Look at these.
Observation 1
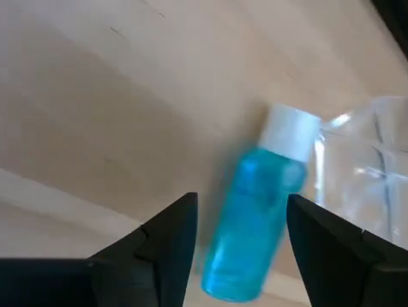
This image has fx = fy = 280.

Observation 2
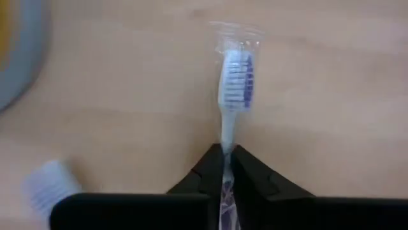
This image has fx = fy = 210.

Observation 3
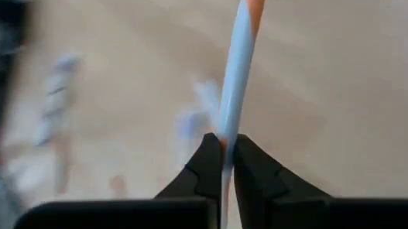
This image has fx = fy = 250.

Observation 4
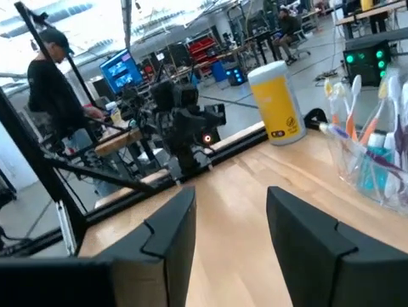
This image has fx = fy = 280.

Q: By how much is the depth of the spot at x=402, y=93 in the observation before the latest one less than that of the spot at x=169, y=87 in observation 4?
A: 517 mm.
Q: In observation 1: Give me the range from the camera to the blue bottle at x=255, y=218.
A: Approximately 113 mm.
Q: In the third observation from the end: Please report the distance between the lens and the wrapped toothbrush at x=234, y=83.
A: Approximately 95 mm.
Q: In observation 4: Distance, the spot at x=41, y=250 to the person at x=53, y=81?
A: Approximately 1577 mm.
